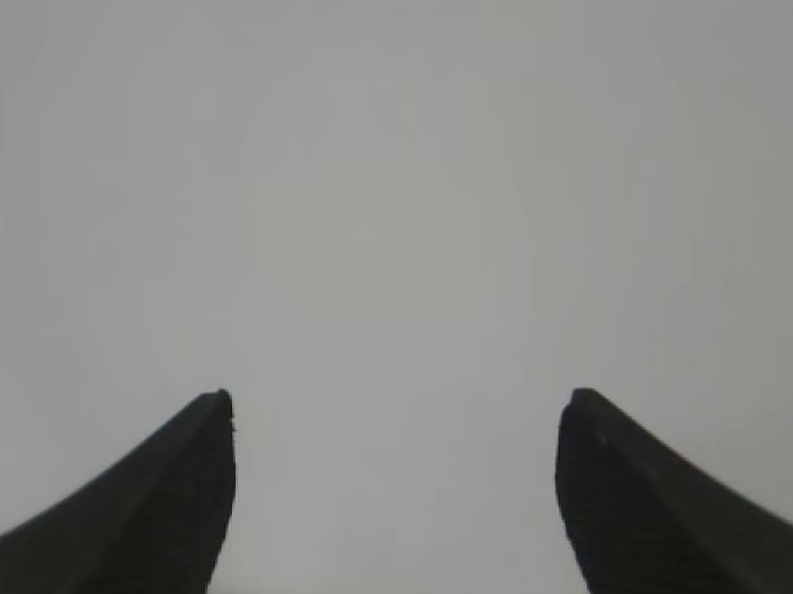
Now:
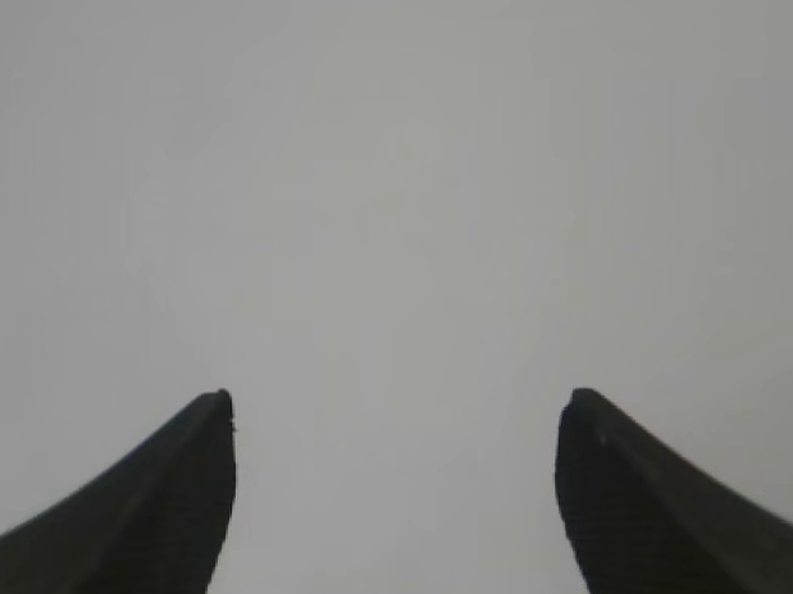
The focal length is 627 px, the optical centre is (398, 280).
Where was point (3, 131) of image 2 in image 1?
out of view
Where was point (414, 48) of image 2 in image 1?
out of view
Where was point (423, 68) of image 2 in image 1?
out of view
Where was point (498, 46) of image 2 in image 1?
out of view
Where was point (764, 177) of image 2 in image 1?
out of view
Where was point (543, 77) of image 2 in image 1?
out of view
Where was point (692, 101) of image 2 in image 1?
out of view
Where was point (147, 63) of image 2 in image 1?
out of view
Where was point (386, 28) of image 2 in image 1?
out of view
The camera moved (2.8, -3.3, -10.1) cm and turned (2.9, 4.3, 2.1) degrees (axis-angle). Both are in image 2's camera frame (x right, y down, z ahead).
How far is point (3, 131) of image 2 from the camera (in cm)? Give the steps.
Same point in image 1: out of view, so can't triangulate
Estimated depth ~ 43.6 cm
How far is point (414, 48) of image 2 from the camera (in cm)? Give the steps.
Same point in image 1: out of view, so can't triangulate
Estimated depth ~ 42.9 cm
